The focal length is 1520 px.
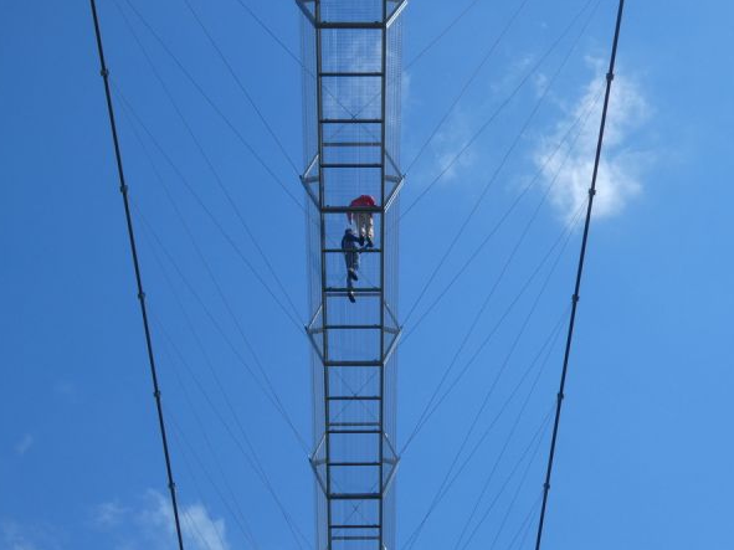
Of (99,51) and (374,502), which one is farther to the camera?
(374,502)

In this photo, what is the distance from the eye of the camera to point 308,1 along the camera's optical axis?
20.0 metres

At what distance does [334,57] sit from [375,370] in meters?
4.72

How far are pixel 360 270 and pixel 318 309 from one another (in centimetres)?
89

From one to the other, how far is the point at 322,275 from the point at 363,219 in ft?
3.54

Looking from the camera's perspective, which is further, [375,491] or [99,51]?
[375,491]

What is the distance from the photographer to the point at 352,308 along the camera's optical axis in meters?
21.8

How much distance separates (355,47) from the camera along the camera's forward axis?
66.2 ft

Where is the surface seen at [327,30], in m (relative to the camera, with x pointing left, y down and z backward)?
(0.53, -3.24, -20.17)

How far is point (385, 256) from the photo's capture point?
21393mm

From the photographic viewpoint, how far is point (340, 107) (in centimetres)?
2036

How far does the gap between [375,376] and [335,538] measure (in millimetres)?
2785

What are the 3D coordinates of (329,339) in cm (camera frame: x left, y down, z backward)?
(54, 93, -2198)

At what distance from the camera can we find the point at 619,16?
64.5ft

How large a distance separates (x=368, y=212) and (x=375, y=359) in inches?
92.9

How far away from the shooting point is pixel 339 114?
20419mm

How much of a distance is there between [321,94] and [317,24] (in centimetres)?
93

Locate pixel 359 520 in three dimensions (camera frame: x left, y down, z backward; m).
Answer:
(0.11, 3.72, -23.05)

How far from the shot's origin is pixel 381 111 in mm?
20314

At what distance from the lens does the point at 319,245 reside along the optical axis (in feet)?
70.0
